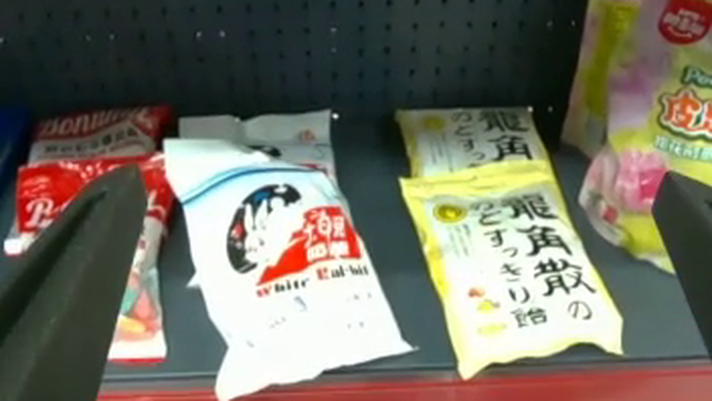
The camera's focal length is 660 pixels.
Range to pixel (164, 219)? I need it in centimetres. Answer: around 52.6 cm
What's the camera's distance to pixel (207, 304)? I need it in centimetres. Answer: around 47.2 cm
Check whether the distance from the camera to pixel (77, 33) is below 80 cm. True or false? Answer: true
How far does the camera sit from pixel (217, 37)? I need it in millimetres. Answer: around 587 mm
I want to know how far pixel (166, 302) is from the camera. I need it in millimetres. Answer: around 491 mm
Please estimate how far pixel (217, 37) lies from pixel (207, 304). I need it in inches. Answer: around 9.7 in
